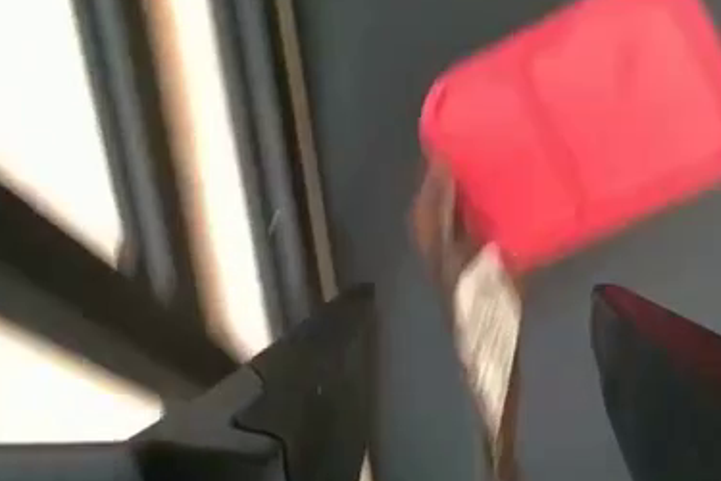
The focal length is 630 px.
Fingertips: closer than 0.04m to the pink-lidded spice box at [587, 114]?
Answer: No.
